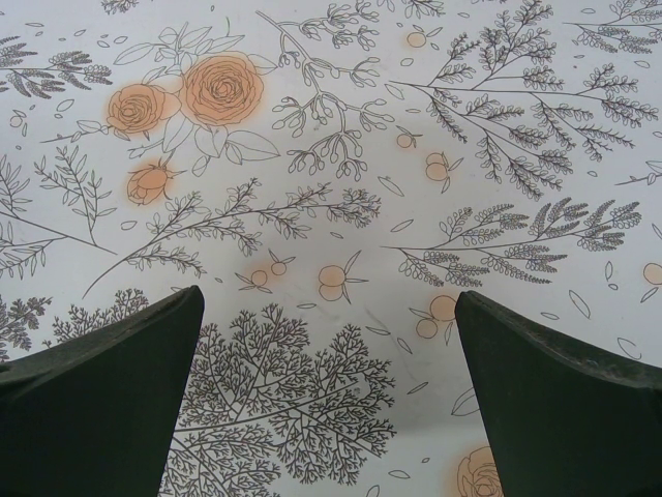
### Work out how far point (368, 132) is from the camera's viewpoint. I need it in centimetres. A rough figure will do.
Roughly 19 centimetres

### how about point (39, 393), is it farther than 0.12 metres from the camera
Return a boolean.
False

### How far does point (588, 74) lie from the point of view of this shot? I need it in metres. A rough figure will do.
Roughly 0.19 metres

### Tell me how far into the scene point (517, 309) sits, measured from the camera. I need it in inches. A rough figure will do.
Roughly 7 inches

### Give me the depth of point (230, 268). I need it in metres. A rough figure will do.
Roughly 0.17 metres

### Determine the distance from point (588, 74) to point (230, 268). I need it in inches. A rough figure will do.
Roughly 7 inches

